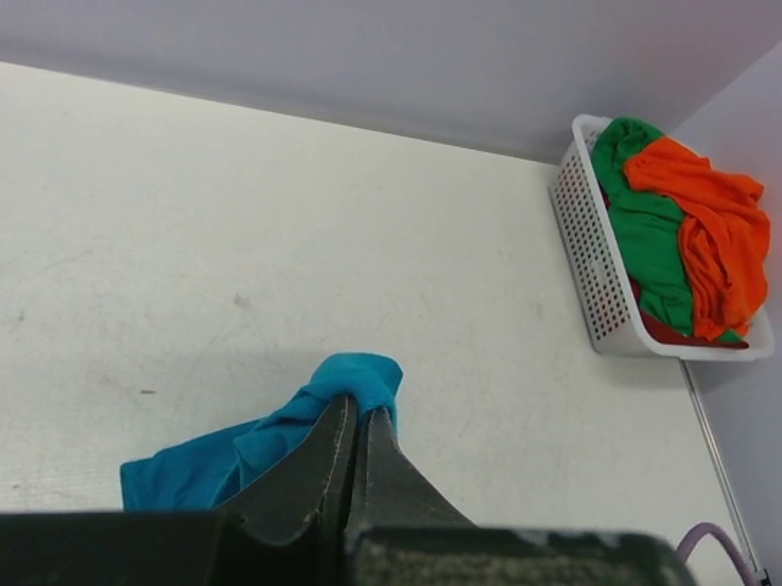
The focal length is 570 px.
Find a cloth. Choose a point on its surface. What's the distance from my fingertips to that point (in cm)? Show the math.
Where the fingertips would meet: pixel (358, 416), depth ≈ 14.9 cm
Cloth: pixel (723, 233), depth ≈ 71.8 cm
Forward = object depth - fingertip depth = 71.8 - 14.9 = 56.9 cm
Right of the fingertips ≈ 44.8 cm
Down from the fingertips ≈ -16.8 cm
Distance = √(forward² + right² + down²) = √(56.9² + 44.8² + (-16.8)²) = 74.3 cm
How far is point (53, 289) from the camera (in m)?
0.506
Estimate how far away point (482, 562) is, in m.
0.032
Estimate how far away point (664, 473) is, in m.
0.718
